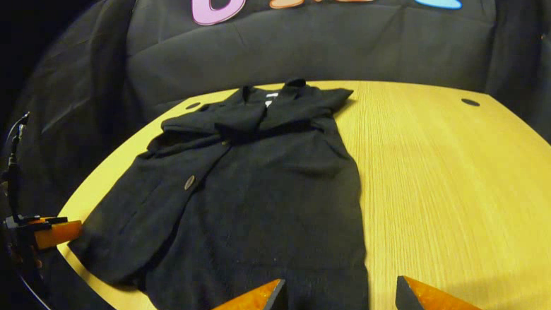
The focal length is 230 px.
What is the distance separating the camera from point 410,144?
301 mm

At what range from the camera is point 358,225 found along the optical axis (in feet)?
0.619

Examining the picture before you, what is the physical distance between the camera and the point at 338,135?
0.340 metres

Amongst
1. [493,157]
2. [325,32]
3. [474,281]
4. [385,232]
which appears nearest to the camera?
[474,281]

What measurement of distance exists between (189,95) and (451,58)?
3.381ft

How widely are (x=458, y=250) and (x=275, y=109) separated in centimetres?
40.1

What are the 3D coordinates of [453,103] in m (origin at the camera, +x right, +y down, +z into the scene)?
(0.421, -0.179, 0.451)

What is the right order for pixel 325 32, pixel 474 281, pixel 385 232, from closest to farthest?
pixel 474 281 → pixel 385 232 → pixel 325 32

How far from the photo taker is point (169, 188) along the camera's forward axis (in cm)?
29.4

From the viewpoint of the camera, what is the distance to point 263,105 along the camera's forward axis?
0.446m

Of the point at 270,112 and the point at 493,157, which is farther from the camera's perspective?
the point at 270,112

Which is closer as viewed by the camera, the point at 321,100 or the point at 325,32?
the point at 321,100

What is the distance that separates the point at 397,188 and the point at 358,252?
10.1cm

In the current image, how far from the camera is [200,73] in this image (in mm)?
919

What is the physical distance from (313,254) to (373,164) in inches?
6.13

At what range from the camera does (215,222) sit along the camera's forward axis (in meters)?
0.227

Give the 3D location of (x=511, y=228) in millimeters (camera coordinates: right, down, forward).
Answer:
(234, 68, 132)

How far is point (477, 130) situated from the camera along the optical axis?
317mm

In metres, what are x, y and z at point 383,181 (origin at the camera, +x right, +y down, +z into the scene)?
(0.119, 0.030, 0.239)

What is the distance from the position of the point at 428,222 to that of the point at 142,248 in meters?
0.297

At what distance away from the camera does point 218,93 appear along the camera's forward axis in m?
0.841

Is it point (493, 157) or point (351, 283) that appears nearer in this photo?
point (351, 283)

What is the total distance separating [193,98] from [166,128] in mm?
509
